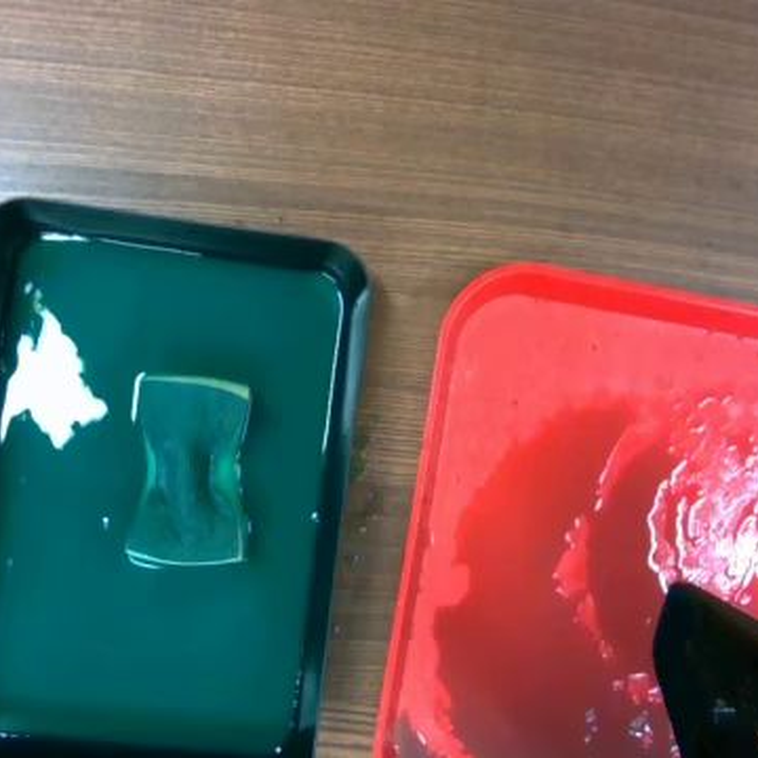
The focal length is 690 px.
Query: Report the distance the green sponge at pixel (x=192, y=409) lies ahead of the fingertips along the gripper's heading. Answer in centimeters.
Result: The green sponge at pixel (x=192, y=409): 21.8 cm.
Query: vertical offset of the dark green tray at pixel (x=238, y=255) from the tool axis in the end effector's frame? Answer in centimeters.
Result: Move 2.6 cm down.
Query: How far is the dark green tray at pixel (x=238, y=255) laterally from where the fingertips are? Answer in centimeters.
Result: I'd say 4.1 cm left.
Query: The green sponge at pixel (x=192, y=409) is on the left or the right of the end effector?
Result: Hmm, left.
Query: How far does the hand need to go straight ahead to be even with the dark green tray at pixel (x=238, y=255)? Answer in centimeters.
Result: I'd say 27.8 cm.
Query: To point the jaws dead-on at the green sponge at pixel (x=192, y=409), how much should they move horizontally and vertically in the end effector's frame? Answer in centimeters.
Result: Go 6.0 cm left and 8.5 cm down.
